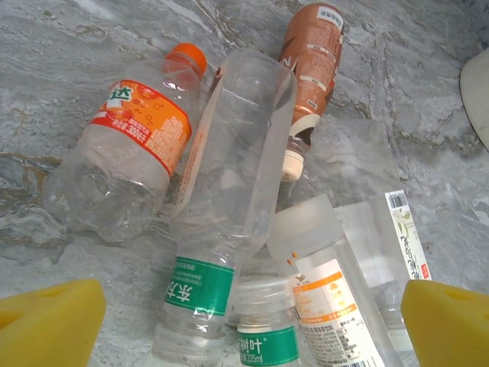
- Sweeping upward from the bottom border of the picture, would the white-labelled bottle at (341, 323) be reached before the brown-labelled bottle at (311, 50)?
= yes
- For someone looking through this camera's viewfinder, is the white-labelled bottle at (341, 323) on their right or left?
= right
